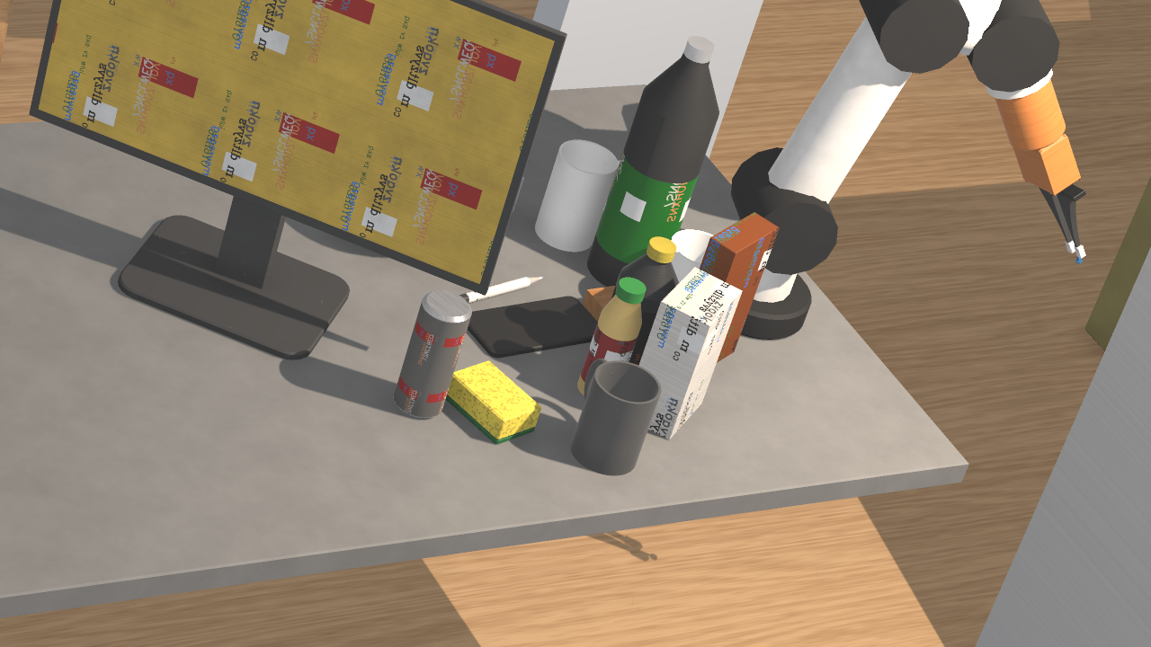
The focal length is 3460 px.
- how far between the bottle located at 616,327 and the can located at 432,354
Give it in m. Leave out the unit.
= 0.22
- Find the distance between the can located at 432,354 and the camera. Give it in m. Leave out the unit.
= 3.55
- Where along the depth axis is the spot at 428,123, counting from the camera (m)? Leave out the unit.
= 3.53
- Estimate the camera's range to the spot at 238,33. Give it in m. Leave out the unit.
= 3.54
